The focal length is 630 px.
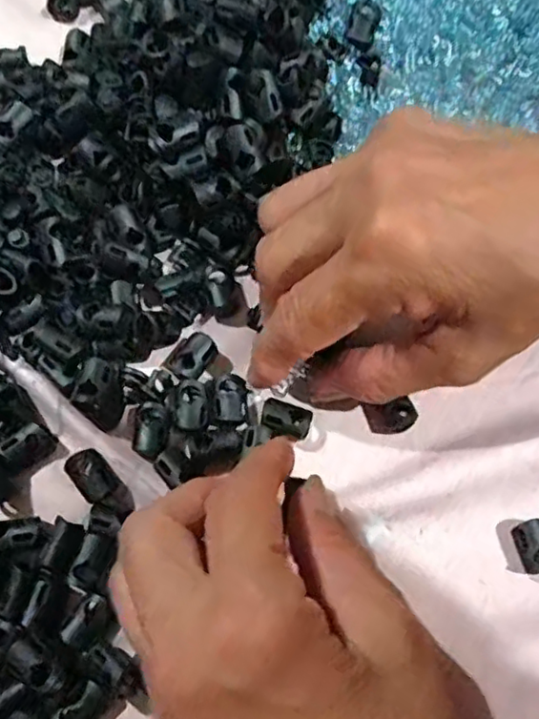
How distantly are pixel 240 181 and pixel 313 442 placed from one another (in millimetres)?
112

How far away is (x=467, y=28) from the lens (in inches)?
12.36

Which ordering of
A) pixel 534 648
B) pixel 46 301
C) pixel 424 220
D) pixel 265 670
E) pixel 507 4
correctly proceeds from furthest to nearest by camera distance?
pixel 507 4 → pixel 46 301 → pixel 534 648 → pixel 424 220 → pixel 265 670

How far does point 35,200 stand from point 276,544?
0.179 meters

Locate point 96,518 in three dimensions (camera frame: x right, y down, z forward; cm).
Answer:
(-6.4, 6.0, 22.8)

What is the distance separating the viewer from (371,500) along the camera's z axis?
23.8 centimetres

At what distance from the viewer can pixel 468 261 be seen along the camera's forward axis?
7.65 inches

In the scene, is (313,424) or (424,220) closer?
(424,220)

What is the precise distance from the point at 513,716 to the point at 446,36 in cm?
29.3

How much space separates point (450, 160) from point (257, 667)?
0.519 ft

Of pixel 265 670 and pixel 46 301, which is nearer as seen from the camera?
pixel 265 670

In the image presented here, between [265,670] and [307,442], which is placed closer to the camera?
[265,670]

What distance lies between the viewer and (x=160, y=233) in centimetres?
27.8

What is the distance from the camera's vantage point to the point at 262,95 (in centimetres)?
27.4

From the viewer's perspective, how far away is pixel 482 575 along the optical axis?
0.767 feet

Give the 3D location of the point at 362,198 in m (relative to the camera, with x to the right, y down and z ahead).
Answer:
(0.028, -0.047, 0.198)

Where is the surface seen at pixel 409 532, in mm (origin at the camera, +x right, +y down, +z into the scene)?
(54, 68, 239)

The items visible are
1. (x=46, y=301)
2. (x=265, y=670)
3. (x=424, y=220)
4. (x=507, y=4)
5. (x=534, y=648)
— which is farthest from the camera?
(x=507, y=4)

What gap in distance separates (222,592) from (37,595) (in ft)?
0.315

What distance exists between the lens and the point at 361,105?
302 mm

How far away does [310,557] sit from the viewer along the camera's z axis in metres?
0.191

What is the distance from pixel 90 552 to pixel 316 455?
0.095 metres

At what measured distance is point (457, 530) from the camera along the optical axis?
0.239 metres
